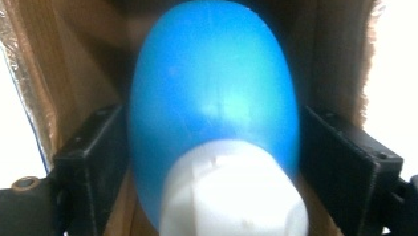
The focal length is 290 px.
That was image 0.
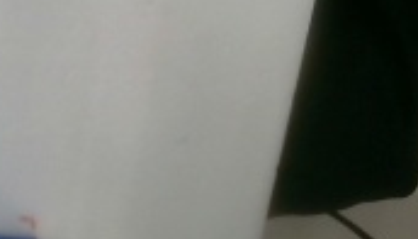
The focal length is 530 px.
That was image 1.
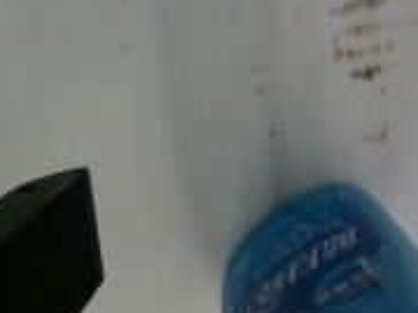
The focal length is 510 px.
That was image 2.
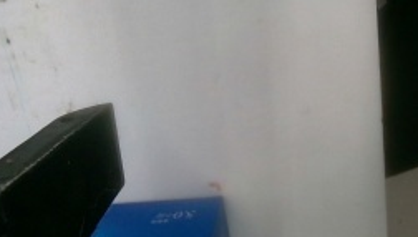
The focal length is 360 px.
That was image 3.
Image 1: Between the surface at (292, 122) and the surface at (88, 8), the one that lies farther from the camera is the surface at (292, 122).
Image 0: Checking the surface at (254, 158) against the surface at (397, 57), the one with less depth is the surface at (254, 158).
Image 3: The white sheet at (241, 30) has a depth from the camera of twenty-eight centimetres.
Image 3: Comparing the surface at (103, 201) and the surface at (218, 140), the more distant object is the surface at (218, 140).
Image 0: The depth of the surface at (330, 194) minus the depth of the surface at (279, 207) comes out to two centimetres.
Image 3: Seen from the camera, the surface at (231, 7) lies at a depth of twenty-seven centimetres.
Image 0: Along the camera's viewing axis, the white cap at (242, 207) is six centimetres out.
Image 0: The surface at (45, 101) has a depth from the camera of eight centimetres.
